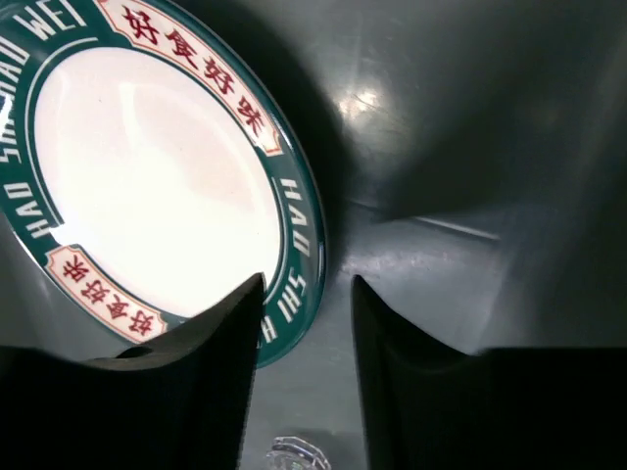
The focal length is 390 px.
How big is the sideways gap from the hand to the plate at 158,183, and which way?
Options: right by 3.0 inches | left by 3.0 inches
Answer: left by 3.0 inches
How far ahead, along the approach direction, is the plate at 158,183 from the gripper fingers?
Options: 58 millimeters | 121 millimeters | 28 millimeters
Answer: 58 millimeters
